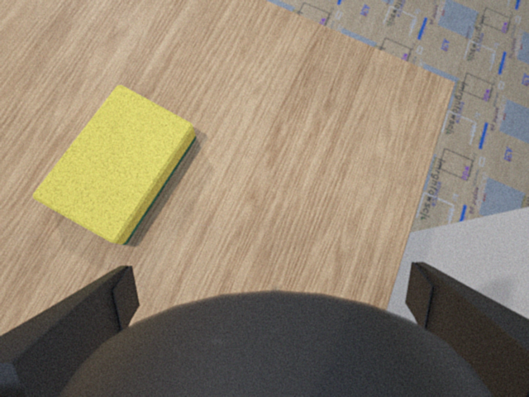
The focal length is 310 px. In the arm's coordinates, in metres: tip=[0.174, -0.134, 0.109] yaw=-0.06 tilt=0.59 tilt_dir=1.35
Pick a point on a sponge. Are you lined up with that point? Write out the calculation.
Sponge: at (117, 165)
Going straight down, the gripper lands at: (251, 276)
Error right in the picture ≈ -0.106 m
Error up in the picture ≈ 0.085 m
Picture right, in the arm's axes = (cos(yaw), sin(yaw)) = (cos(-0.06), sin(-0.06)) = (0.998, -0.060)
Picture up, in the arm's axes = (-sin(yaw), cos(yaw)) = (0.060, 0.998)
Move = error right × picture right + error up × picture up = -0.106 × (0.998, -0.060) + 0.085 × (0.060, 0.998) = (-0.101, 0.091) m
Goal = tip + move = (0.174, -0.134) + (-0.101, 0.091) = (0.073, -0.043) m
Length of the move = √((-0.101)² + 0.091²) = 0.136 m
Lined up (within 0.02 m)? 0.136 ≥ 0.02, so no
